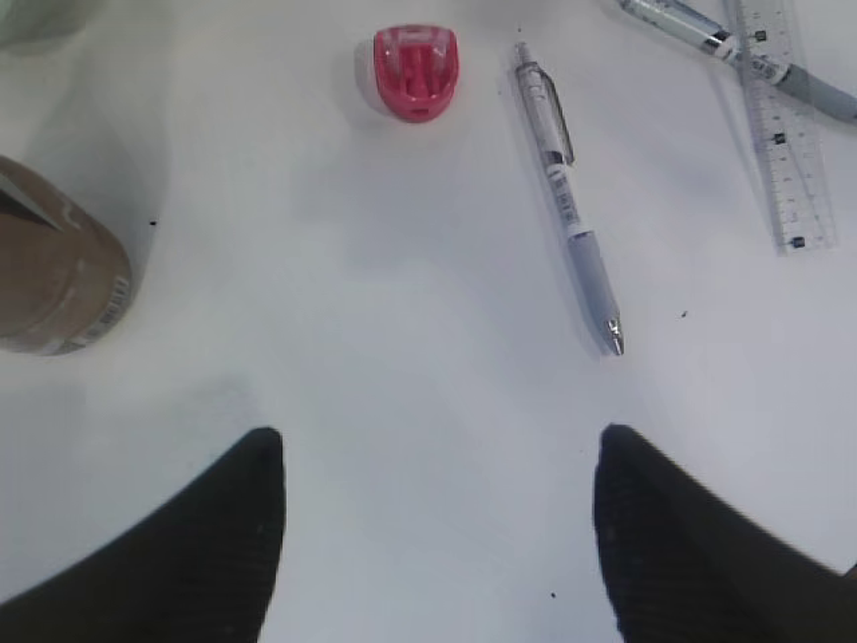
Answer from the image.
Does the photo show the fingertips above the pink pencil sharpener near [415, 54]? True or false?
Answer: False.
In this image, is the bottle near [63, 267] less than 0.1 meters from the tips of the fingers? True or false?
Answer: false
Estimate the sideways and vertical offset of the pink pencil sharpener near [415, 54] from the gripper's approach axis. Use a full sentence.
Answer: The alignment correction needed for the pink pencil sharpener near [415, 54] in the gripper's frame is 0.9 centimeters to the left and 6.9 centimeters up.
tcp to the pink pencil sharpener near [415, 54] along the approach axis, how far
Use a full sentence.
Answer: Along the tool axis, the pink pencil sharpener near [415, 54] sits beyond the tool tip by 20.7 centimeters.
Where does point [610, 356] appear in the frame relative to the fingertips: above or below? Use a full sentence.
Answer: Point [610, 356] appears above the fingertips in the frame.
